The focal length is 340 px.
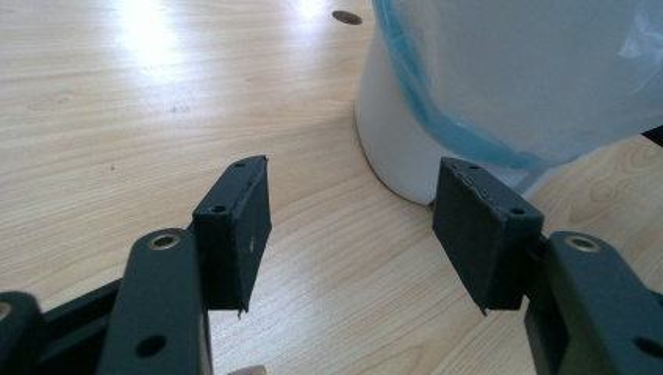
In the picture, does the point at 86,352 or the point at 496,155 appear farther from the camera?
the point at 496,155

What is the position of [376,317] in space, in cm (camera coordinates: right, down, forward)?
(2.8, 8.1, 21.1)

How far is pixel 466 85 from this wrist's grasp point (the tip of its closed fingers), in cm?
11.7

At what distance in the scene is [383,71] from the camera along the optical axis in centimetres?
25.3

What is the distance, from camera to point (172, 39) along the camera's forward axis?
37.0cm

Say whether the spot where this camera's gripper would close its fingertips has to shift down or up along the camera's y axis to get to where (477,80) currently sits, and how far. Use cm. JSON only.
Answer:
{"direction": "up", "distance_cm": 5.3}

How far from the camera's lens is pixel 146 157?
253 mm

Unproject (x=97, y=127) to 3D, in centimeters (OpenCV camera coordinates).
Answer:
(-18.2, -4.7, 26.2)

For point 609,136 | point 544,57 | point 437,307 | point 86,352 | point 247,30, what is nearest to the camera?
point 86,352

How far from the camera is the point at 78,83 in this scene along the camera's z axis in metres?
0.290

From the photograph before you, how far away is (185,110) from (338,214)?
0.166m

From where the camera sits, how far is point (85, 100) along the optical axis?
27.8 centimetres

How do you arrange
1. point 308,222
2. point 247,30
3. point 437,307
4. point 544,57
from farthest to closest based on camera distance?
point 247,30
point 308,222
point 437,307
point 544,57

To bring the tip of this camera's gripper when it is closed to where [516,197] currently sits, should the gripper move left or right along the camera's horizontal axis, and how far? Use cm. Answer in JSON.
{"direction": "right", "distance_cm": 4.1}

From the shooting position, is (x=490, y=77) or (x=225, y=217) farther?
(x=490, y=77)

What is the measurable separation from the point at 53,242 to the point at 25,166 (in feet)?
0.229

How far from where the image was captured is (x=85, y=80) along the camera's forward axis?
29.5cm

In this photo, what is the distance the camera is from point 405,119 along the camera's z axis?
241mm

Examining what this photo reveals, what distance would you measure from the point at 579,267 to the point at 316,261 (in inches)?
6.96

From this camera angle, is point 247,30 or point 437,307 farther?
point 247,30

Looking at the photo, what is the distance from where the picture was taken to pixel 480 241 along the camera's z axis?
8.5 centimetres

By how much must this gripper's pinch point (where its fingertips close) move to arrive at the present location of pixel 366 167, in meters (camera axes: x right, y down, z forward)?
(0.026, -0.013, 0.193)

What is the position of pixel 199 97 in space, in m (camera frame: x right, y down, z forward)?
(-0.123, -0.084, 0.314)

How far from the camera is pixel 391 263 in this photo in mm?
240

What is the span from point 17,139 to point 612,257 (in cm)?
32.9

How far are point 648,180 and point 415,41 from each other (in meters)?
0.380

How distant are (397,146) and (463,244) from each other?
0.174m
